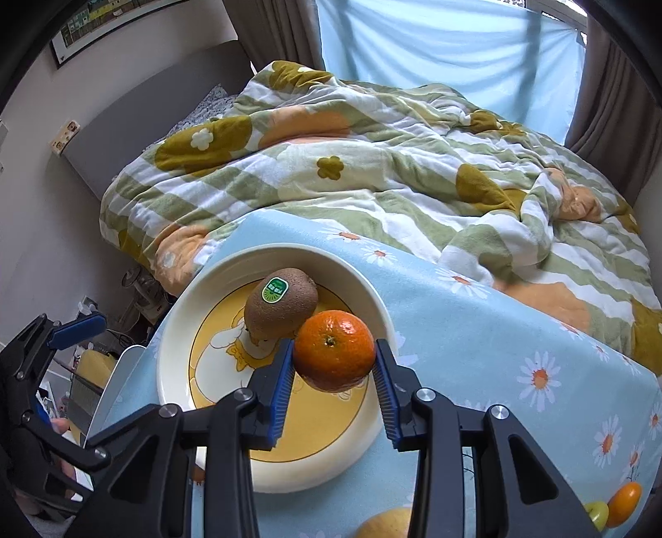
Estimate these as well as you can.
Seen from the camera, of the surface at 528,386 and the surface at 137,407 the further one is the surface at 137,407.
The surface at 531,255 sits 356 mm from the camera.
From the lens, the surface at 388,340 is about 163 mm away.
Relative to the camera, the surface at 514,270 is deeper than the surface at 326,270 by 157 mm.
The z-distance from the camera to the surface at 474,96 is 827 mm.
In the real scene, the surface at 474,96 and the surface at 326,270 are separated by 1283 mm, point to point.
